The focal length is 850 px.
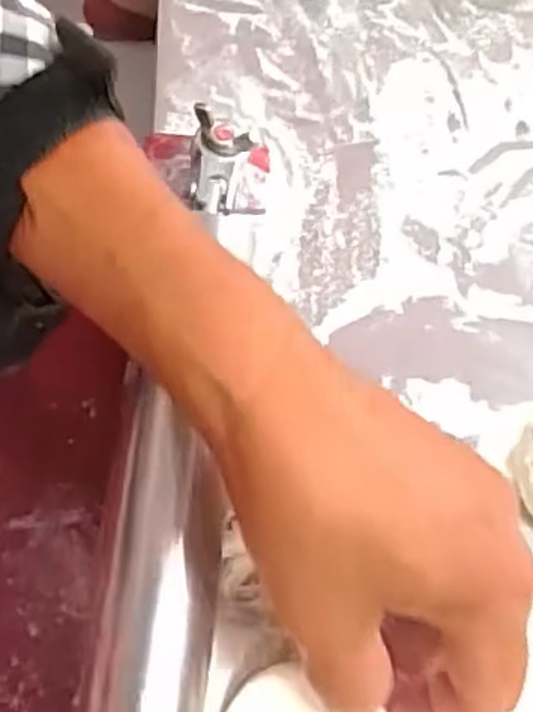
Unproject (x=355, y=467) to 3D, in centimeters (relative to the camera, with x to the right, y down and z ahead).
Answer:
(1.9, 2.5, 21.2)

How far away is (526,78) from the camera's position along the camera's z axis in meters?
0.37

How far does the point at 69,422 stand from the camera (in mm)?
364

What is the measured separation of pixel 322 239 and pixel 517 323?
3.04 inches

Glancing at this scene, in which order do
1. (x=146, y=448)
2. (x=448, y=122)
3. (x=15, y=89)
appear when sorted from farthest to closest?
(x=448, y=122)
(x=146, y=448)
(x=15, y=89)

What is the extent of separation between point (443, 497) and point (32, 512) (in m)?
0.20

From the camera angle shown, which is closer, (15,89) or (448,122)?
(15,89)

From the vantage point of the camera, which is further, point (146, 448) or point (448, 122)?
point (448, 122)

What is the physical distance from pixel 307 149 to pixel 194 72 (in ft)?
0.19

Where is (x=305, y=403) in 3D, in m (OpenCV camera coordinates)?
(0.008, 0.010, 0.209)

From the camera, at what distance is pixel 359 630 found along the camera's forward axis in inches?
8.97

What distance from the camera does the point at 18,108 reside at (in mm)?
205

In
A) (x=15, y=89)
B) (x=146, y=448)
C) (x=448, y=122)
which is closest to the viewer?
(x=15, y=89)

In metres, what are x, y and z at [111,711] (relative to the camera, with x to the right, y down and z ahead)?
(-0.043, 0.093, 0.244)

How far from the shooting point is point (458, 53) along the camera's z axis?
0.37 m

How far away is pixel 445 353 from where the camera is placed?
32.6 centimetres

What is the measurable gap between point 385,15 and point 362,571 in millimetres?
251

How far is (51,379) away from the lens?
357 mm

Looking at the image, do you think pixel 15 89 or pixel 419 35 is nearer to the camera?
pixel 15 89

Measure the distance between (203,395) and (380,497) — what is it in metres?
0.05

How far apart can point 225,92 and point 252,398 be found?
18.1 cm

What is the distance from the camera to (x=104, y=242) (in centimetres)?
20.7

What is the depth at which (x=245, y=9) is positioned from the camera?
35.6 centimetres
